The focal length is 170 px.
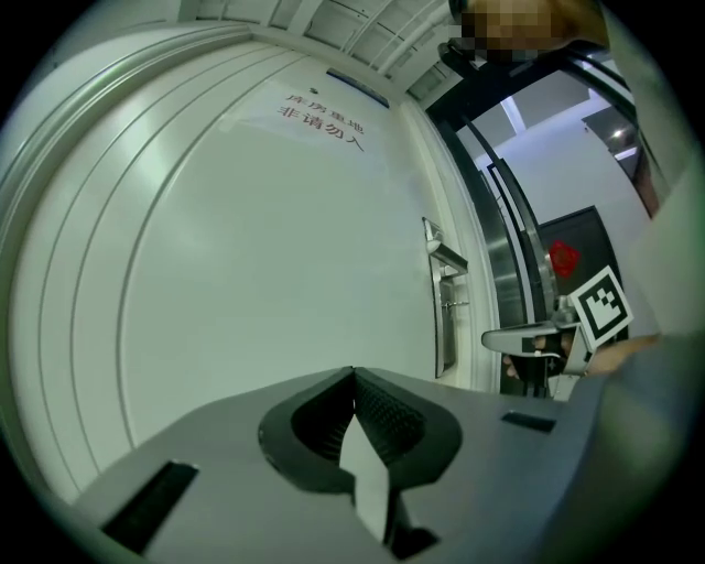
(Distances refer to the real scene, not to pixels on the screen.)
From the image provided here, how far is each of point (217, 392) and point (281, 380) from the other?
0.213 feet

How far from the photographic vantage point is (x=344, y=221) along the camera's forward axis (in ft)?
0.773

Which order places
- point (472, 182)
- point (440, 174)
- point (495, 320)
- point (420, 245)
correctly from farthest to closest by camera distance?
1. point (472, 182)
2. point (440, 174)
3. point (495, 320)
4. point (420, 245)

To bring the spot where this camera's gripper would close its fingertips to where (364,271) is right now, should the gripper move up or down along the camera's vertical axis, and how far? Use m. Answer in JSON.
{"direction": "up", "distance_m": 0.068}

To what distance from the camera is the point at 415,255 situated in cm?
30.8

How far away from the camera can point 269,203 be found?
0.182 metres

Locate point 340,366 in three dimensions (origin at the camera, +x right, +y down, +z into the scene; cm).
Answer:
(-1.6, 10.0, 18.3)

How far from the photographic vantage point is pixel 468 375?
11.39 inches

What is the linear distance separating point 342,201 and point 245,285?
184 millimetres

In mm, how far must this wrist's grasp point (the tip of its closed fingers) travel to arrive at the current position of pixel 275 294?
115

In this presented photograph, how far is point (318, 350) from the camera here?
0.575 ft

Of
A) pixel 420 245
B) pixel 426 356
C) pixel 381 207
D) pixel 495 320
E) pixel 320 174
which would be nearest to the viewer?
pixel 320 174

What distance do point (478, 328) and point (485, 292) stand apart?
0.099 metres

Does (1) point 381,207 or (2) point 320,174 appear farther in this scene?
(1) point 381,207

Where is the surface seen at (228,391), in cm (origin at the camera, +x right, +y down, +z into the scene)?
(-12.1, 10.5, 11.9)

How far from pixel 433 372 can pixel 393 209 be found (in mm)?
318

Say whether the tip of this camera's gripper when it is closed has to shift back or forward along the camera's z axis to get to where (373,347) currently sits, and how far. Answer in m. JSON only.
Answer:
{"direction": "forward", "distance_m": 0.103}

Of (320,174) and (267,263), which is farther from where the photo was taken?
(320,174)

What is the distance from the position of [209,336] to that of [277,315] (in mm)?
70

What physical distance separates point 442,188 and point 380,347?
48.8 cm

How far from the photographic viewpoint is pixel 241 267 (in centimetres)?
15.3

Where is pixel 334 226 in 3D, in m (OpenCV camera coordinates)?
(-0.029, -0.078, 0.224)

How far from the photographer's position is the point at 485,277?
37.1cm

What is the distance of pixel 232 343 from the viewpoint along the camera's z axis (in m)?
0.133

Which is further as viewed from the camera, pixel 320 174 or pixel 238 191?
pixel 320 174

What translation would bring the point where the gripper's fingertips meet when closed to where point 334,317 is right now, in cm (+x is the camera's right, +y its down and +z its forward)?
(-3.2, -1.1, 8.4)

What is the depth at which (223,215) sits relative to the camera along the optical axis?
15.0cm
